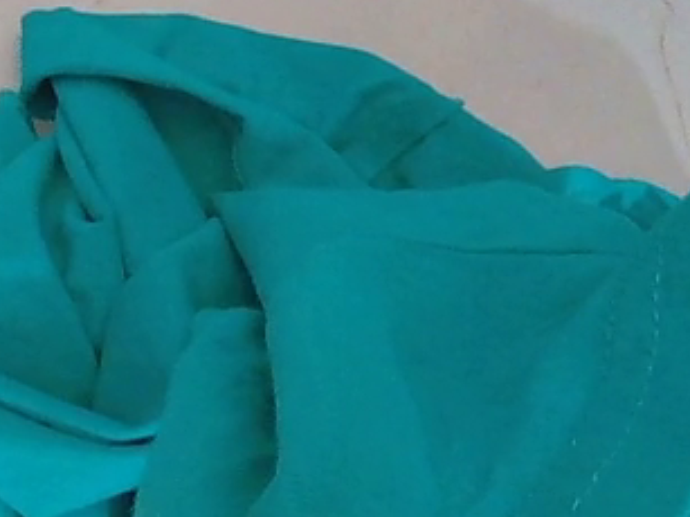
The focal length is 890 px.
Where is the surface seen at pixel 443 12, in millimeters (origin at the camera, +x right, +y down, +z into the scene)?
(42, -108, 399)

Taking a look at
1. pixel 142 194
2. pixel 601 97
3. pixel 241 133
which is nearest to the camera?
pixel 142 194

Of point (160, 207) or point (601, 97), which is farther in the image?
point (601, 97)

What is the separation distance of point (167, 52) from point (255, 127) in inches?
2.50

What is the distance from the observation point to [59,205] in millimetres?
258

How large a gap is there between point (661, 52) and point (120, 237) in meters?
0.29

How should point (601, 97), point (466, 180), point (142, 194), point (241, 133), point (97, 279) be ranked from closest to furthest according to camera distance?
point (97, 279) < point (142, 194) < point (241, 133) < point (466, 180) < point (601, 97)

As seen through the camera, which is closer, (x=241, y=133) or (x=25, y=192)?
(x=25, y=192)

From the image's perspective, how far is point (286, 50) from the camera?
1.156 feet

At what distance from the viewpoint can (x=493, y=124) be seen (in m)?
0.38

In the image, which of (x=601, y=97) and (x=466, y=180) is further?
(x=601, y=97)

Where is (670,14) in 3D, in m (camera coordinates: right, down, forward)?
(0.152, -0.114, 0.440)

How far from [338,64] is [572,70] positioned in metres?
0.12

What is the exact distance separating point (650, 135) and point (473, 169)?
0.11m

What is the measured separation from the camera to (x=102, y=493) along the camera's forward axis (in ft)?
0.72

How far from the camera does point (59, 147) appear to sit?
0.926 feet

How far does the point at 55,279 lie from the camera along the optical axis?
0.23m

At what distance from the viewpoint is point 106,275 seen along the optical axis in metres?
0.24

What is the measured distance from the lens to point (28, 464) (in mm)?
214

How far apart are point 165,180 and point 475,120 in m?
0.13

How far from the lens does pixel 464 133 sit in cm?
34.3

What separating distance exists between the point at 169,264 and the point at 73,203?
0.05 metres

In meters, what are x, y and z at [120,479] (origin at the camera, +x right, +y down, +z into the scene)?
(-0.056, 0.055, 0.214)
